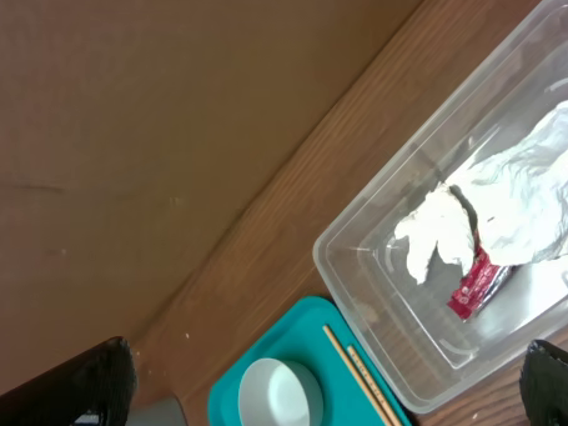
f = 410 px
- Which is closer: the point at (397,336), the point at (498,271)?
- the point at (498,271)
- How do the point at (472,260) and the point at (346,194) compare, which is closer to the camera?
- the point at (472,260)
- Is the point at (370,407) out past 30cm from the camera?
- yes
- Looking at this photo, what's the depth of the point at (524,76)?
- ~36.4cm
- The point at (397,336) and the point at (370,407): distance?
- ~9.2cm
